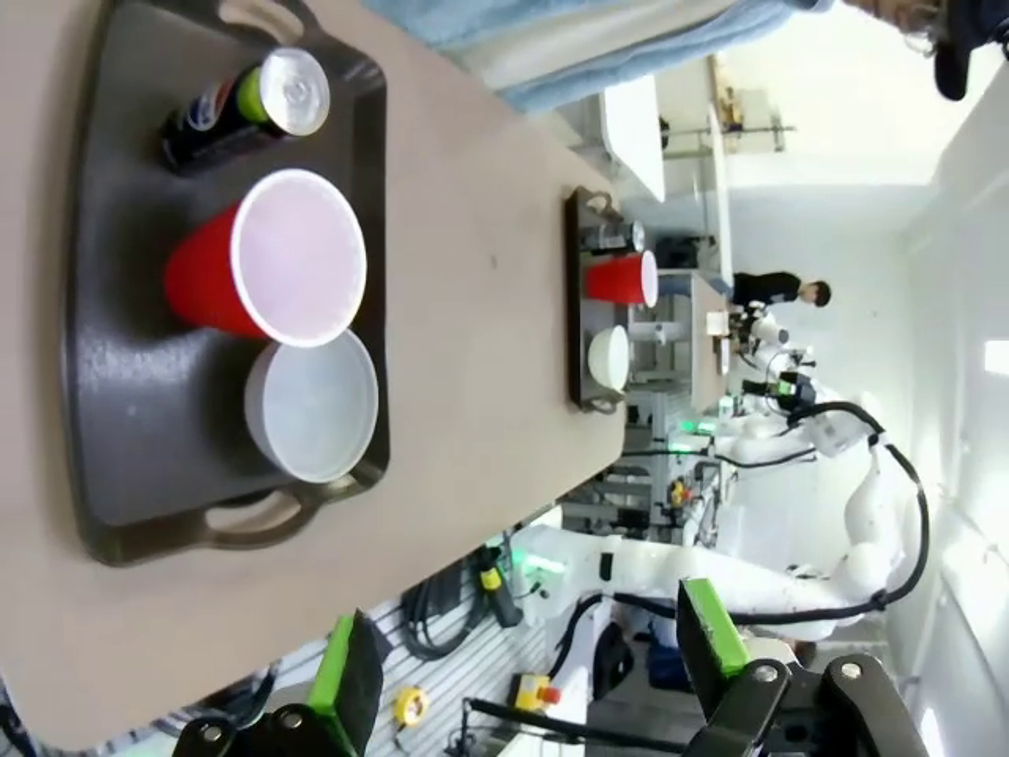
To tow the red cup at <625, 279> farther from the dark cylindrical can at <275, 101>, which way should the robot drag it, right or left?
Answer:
Right.
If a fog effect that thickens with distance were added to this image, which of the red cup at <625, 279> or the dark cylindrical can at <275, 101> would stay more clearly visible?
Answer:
The dark cylindrical can.
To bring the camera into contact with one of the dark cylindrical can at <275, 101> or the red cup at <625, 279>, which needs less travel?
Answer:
The dark cylindrical can.
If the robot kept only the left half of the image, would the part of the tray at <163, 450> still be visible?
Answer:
Yes.
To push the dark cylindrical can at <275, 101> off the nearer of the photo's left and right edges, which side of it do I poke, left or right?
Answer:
Right.
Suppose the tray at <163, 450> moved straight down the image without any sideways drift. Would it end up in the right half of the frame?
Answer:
No.
